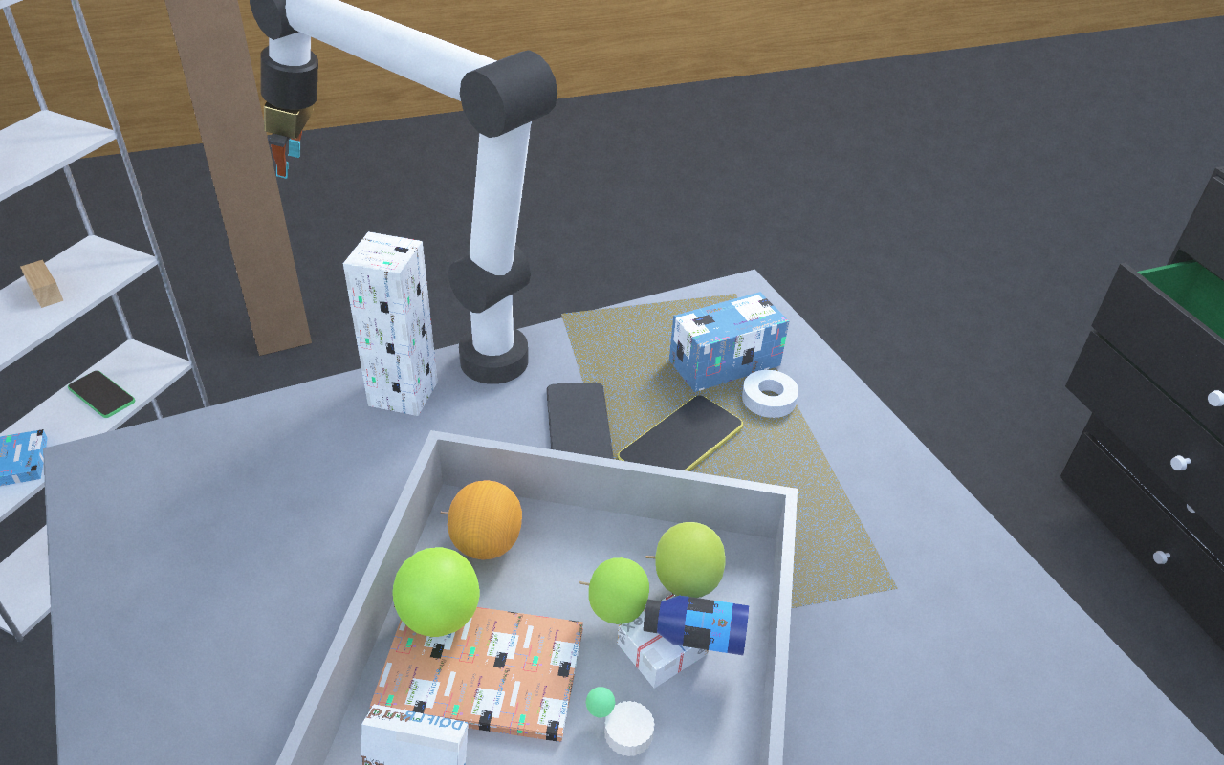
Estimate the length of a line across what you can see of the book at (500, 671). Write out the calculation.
True span ~ 17.6 cm
Edges: (388, 654), (572, 682)
Span in the image = sqrt((572 - 388)**2 + (682 - 654)**2) = 186 px
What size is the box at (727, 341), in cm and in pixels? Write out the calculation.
True span ~ 15.7 cm
Edges: (670, 358), (788, 324)
Span in the image = sqrt((788 - 670)**2 + (358 - 324)**2) = 123 px
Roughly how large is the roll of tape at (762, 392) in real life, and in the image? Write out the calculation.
True span ~ 6.7 cm
Edges: (743, 389), (796, 398)
Span in the image = sqrt((796 - 743)**2 + (398 - 389)**2) = 54 px
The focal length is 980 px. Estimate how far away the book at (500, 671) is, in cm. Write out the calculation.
Distance from the camera = focal length * true span / span in the image = 980 * 17.6 / 186 = 92.7 cm
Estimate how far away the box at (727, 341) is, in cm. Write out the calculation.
Distance from the camera = focal length * true span / span in the image = 980 * 15.7 / 123 = 125.1 cm
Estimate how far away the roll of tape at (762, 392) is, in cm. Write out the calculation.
Distance from the camera = focal length * true span / span in the image = 980 * 6.7 / 54 = 121.6 cm
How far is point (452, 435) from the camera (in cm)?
106.3
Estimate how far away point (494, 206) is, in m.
1.06
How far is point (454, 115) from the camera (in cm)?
355.9
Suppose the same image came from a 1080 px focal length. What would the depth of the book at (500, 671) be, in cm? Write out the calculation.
Distance from the camera = focal length * true span / span in the image = 1080 * 17.6 / 186 = 102.2 cm
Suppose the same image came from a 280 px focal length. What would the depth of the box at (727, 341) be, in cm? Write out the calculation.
Distance from the camera = focal length * true span / span in the image = 280 * 15.7 / 123 = 35.7 cm
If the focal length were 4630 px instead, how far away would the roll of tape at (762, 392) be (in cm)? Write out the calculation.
Distance from the camera = focal length * true span / span in the image = 4630 * 6.7 / 54 = 574.5 cm
